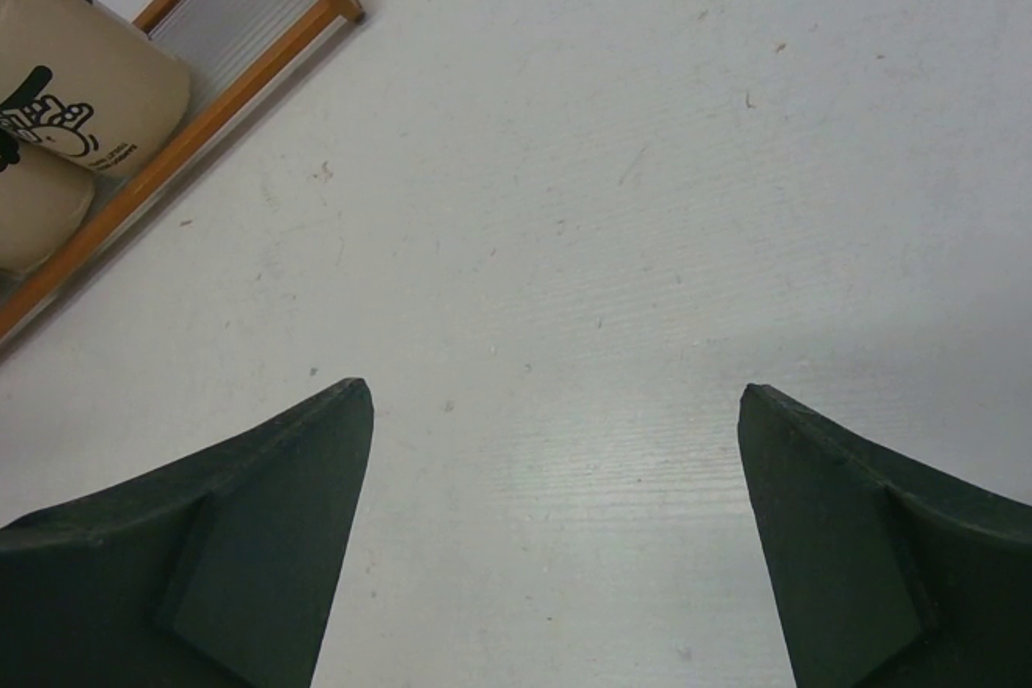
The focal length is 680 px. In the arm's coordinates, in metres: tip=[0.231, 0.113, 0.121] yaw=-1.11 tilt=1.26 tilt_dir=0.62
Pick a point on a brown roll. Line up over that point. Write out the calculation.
Brown roll: at (39, 63)
Going straight down, the gripper lands at: (705, 462)
Error right in the picture ~ -0.351 m
Error up in the picture ~ 0.239 m
Picture right, in the arm's axes = (cos(yaw), sin(yaw)) = (cos(-1.11), sin(-1.11)) = (0.445, -0.896)
Picture up, in the arm's axes = (-sin(yaw), cos(yaw)) = (0.896, 0.445)
Move = error right * picture right + error up * picture up = -0.351 * (0.445, -0.896) + 0.239 * (0.896, 0.445) = (0.058, 0.421) m
Target = tip + move = (0.231, 0.113) + (0.058, 0.421) = (0.289, 0.534) m
Distance to move = sqrt(0.058**2 + 0.421**2) = 0.425 m
Lined up already (within 0.02 m)? 0.425 >= 0.02, so no
